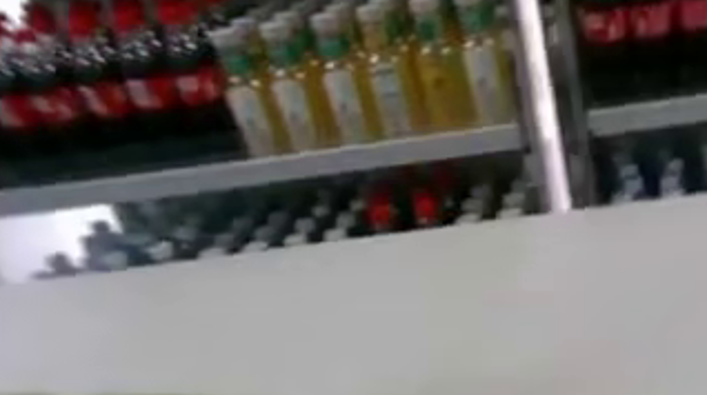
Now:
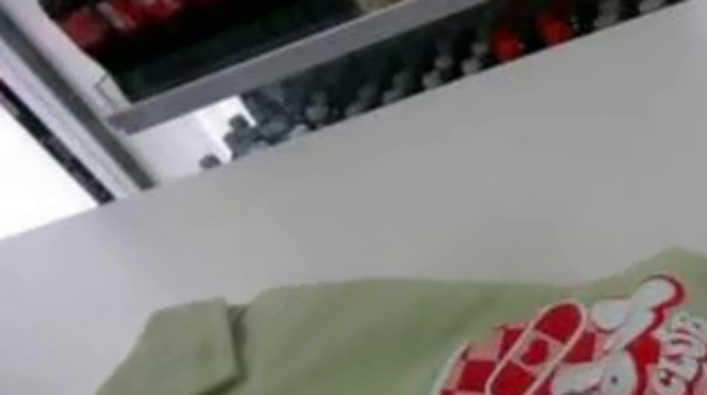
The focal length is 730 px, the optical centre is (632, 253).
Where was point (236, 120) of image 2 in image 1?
[99, 225]
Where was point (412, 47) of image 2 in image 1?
[293, 193]
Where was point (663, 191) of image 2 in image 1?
[425, 362]
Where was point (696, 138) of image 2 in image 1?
[463, 326]
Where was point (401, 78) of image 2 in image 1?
[276, 217]
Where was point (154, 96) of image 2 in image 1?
[21, 190]
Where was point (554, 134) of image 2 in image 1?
[366, 304]
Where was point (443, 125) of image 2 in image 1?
[283, 280]
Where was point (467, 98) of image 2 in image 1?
[310, 261]
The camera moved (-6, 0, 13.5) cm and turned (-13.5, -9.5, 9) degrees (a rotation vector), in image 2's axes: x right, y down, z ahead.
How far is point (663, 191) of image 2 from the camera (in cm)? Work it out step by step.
Same point in image 1: (425, 362)
Lens distortion: small
Without the rotation = (425, 362) rotated by (13.5, 9.5, -9) degrees = (558, 209)
Shift in x = 558 - 663 = -105 px
Pixels from centre = 558 - 632 = -74 px
Depth = (focal length * move right - pixels from centre * move ahead) / shift = (730 * (-6) - (-74) * 13.5) / (-105) = (-4380 - (-999)) / (-105) = -3381 / (-105) = 32.2 cm
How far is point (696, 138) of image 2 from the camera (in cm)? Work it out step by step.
Same point in image 1: (463, 326)
Lens distortion: small
Without the rotation = (463, 326) rotated by (13.5, 9.5, -9) degrees = (587, 169)
Shift in x = 587 - 696 = -109 px
Pixels from centre = 587 - 632 = -45 px
Depth = (focal length * move right - pixels from centre * move ahead) / shift = (730 * (-6) - (-45) * 13.5) / (-109) = (-4380 - (-607.5)) / (-109) = -3772.5 / (-109) = 34.6 cm
